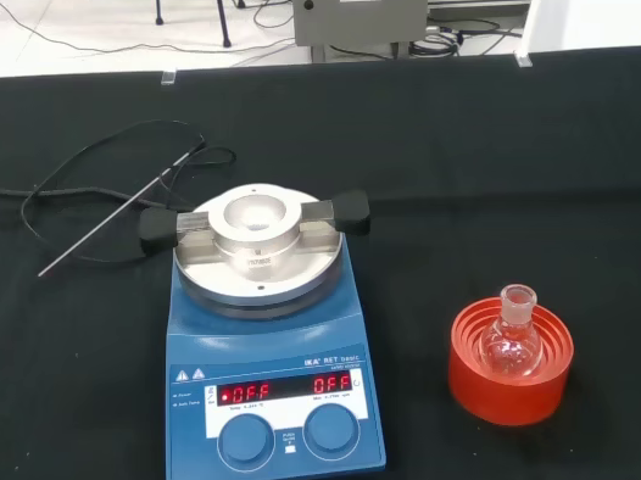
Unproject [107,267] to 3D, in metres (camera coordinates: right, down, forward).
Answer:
(-0.210, 0.027, 0.743)

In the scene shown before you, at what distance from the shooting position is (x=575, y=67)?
1030 mm

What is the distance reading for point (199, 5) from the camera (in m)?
3.03

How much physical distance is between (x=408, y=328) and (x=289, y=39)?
2.28 metres

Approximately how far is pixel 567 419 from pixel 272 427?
9.28 inches

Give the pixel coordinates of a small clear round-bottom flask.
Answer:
[511,345]

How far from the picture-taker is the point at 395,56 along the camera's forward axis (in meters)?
2.58

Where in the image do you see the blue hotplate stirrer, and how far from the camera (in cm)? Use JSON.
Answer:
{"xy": [271, 361], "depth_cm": 57.6}

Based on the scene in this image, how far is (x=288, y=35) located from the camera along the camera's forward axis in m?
2.81

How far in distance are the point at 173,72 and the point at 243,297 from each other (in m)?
0.56

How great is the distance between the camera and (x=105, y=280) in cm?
72.8

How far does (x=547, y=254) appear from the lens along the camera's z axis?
740 millimetres

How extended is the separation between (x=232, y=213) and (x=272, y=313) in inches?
3.64

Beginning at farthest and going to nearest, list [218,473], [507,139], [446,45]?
[446,45], [507,139], [218,473]

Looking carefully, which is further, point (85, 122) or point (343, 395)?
point (85, 122)

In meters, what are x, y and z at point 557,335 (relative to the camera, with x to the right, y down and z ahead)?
(0.190, 0.077, 0.597)

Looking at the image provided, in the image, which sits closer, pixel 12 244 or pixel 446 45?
pixel 12 244

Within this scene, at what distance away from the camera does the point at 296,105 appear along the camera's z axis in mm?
973

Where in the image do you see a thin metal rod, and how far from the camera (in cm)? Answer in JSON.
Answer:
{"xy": [121, 208], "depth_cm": 80.7}

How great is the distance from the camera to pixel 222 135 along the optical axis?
92.1 centimetres
